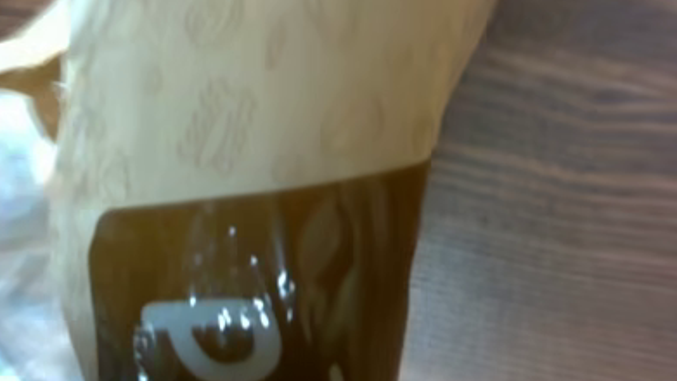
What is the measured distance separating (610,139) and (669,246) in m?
0.03

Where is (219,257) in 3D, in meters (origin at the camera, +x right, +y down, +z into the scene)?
(-0.012, 0.007, 0.057)

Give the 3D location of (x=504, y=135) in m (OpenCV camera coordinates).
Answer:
(0.038, -0.013, 0.136)

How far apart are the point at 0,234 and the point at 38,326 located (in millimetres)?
37

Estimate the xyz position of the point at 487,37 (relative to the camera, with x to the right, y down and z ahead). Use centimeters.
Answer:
(3.2, -3.3, 12.7)

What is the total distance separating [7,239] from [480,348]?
146 mm

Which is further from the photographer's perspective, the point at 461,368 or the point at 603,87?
the point at 461,368

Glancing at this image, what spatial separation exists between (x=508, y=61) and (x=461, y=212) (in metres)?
0.04

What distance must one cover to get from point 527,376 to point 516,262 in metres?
0.04

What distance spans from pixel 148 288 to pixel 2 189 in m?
0.13

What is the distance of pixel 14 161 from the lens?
5.99 inches

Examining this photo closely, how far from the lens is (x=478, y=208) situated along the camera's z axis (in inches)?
5.74

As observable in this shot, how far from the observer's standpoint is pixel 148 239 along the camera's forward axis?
0.06m

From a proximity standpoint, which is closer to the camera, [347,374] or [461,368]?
[347,374]

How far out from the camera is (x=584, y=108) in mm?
131

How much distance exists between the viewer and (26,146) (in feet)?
0.49

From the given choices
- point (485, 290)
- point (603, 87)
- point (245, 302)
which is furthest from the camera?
point (485, 290)

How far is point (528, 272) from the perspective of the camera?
0.15 m

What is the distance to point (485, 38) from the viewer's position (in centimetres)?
12.7

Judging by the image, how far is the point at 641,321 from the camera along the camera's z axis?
155 mm

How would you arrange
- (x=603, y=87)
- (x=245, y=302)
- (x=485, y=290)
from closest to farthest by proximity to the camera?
(x=245, y=302) < (x=603, y=87) < (x=485, y=290)

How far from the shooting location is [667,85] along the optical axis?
0.13 m

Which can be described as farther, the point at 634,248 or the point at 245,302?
the point at 634,248
